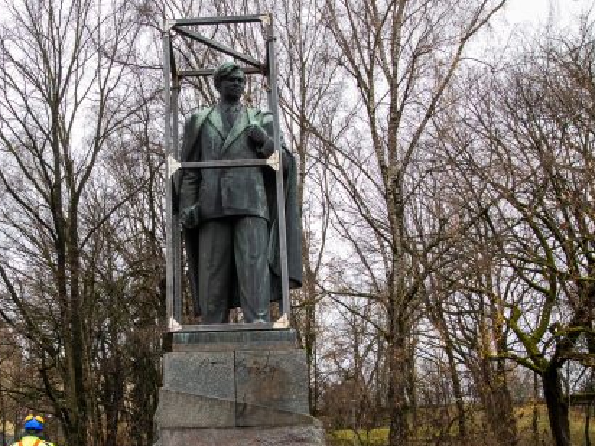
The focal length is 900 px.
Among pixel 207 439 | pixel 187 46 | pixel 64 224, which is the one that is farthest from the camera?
pixel 64 224

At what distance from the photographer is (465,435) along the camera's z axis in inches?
763

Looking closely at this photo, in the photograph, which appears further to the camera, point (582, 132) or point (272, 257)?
point (582, 132)

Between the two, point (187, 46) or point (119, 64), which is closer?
point (187, 46)

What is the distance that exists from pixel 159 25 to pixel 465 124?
856cm

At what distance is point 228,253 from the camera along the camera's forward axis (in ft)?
26.5

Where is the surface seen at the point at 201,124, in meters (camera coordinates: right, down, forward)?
(-0.89, -0.90, 8.27)

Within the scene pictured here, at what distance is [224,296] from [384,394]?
688 inches

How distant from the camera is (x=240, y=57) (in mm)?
7806

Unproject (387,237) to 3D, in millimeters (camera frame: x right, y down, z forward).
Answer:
(2195, 376, 23023)

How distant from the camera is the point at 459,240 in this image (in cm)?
2254

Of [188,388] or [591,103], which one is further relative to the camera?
[591,103]

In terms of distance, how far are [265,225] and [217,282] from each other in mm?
656

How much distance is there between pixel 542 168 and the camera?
23.8 meters

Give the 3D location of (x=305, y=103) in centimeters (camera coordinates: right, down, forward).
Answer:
(16, -310, 2384)

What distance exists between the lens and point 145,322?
28.5 meters

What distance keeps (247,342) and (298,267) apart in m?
1.46

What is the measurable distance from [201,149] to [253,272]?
4.16ft

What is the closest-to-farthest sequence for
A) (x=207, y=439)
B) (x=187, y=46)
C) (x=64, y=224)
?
(x=207, y=439)
(x=187, y=46)
(x=64, y=224)

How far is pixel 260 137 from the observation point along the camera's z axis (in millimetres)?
8065

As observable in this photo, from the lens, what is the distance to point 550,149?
24270mm

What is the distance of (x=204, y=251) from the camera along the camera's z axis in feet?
26.4

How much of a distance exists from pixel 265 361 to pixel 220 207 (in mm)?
1513
